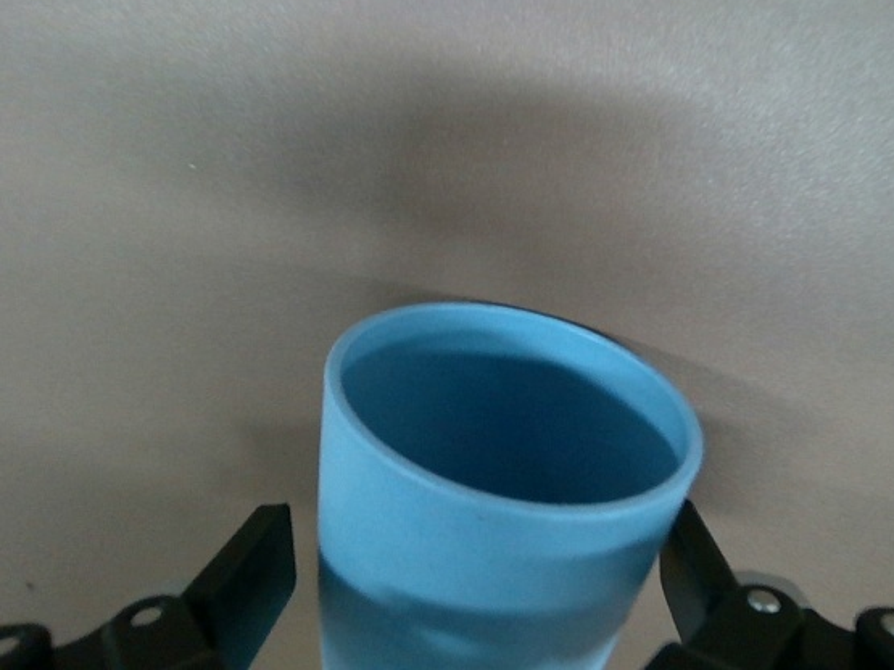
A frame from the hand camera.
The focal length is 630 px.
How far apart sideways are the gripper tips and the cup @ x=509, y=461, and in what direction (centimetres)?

Right: 0.8 cm

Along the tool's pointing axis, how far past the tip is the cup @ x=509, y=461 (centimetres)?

Roughly 0.6 cm

